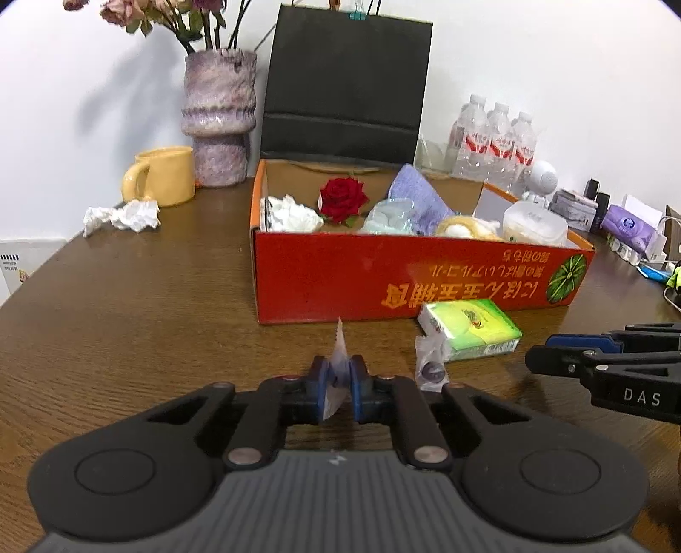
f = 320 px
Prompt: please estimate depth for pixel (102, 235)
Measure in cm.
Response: Approx. 31.6 cm

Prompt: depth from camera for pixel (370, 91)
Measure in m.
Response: Approx. 0.438 m

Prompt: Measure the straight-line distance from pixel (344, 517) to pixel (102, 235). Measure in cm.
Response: Approx. 41.6 cm

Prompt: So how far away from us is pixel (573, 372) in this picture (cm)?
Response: Approx. 14.6 cm

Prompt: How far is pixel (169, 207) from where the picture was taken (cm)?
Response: Approx. 40.4 cm

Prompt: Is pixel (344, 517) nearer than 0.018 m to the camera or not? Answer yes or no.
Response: No

